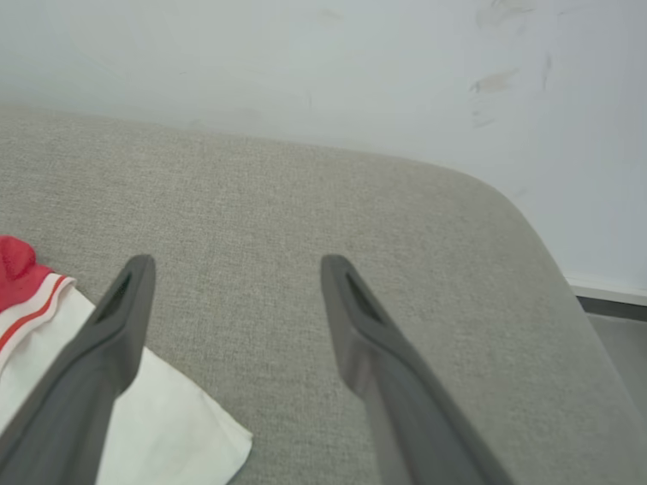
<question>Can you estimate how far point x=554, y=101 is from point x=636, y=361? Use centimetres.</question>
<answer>I get 50.8 centimetres.</answer>
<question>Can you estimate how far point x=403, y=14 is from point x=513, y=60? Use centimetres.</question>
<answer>I get 14.0 centimetres.</answer>
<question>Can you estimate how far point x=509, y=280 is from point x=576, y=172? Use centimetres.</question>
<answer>I get 38.8 centimetres.</answer>
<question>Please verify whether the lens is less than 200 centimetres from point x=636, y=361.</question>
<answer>Yep.</answer>
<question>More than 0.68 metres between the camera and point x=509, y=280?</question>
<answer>Nope.</answer>
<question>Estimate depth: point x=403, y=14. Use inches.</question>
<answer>18.7 inches, roughly.</answer>
